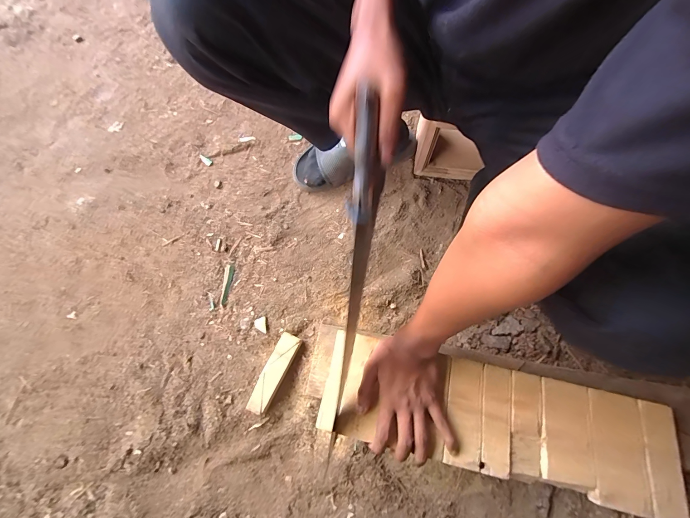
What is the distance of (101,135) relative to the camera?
69.4 centimetres

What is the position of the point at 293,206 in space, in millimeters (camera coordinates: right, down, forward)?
(-107, -108, 636)

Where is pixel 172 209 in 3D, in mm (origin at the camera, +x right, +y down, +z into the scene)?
(-355, -101, 633)

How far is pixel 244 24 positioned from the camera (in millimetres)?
286

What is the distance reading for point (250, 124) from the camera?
712 mm

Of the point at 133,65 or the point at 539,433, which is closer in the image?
the point at 539,433

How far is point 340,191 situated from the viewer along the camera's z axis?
0.643 metres

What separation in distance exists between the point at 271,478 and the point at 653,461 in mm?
501

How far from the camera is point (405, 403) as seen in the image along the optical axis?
1.249 feet

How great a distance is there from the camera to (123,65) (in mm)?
767

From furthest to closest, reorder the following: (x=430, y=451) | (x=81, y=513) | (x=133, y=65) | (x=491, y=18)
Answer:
(x=133, y=65) > (x=81, y=513) > (x=430, y=451) > (x=491, y=18)

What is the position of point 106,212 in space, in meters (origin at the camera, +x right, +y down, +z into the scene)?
(-0.494, -0.097, 0.638)

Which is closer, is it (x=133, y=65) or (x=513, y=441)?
(x=513, y=441)

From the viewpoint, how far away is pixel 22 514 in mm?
437

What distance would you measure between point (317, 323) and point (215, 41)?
407 millimetres

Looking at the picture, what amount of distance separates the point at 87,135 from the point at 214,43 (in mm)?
620

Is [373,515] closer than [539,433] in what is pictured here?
No

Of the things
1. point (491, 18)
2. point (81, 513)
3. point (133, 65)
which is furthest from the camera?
point (133, 65)

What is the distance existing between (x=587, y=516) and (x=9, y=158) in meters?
1.247

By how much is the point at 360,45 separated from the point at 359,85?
3.9 cm

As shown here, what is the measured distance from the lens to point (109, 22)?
0.829 meters

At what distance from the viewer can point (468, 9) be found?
0.214 metres

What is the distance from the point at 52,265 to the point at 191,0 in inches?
22.76
